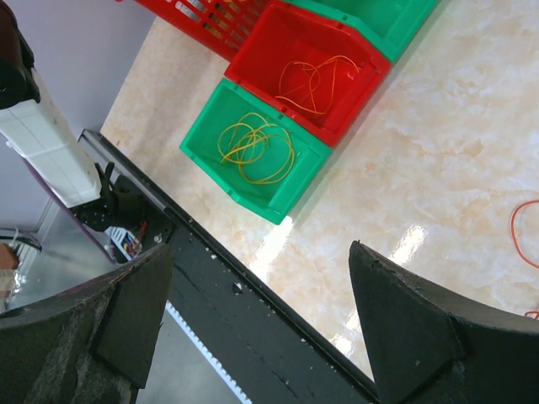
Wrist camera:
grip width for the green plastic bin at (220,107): 12 cm
